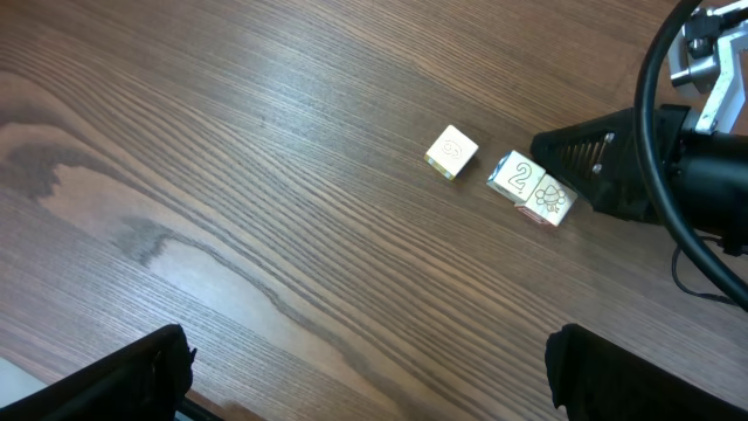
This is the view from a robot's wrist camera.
- In 3D, how far are the fingertips from the plain cream cube at x=546, y=208 in cm? Return JSON.
- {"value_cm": 23.8}
